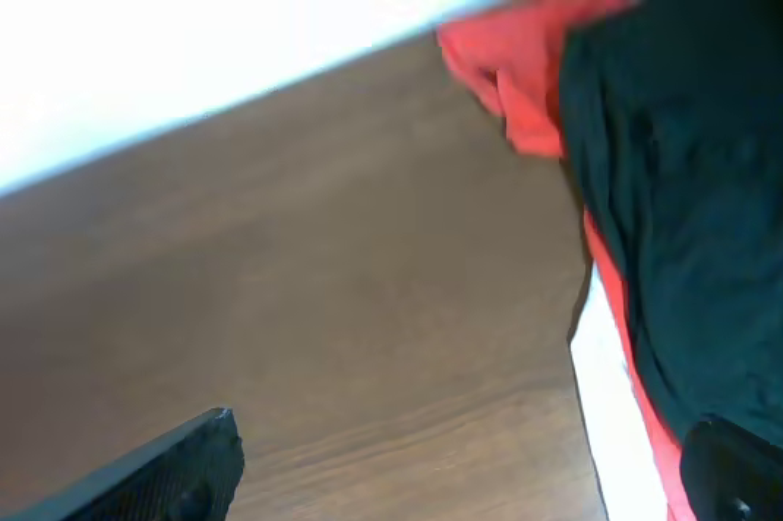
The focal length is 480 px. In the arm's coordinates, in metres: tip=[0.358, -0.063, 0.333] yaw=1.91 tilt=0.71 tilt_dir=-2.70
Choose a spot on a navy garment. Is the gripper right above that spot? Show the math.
Navy garment: at (744, 205)
Where the gripper would land: (496, 406)
Error right in the picture ~ 0.231 m
Error up in the picture ~ 0.179 m
Picture right, in the arm's axes = (cos(yaw), sin(yaw)) = (cos(1.91), sin(1.91)) = (-0.333, 0.943)
Picture up, in the arm's axes = (-sin(yaw), cos(yaw)) = (-0.943, -0.333)
Move = error right * picture right + error up * picture up = 0.231 * (-0.333, 0.943) + 0.179 * (-0.943, -0.333) = (-0.246, 0.158) m
New position = tip + move = (0.358, -0.063) + (-0.246, 0.158) = (0.112, 0.095) m
Length of the move = sqrt((-0.246)**2 + 0.158**2) = 0.292 m
Lined up (within 0.02 m)? 0.292 >= 0.02, so no
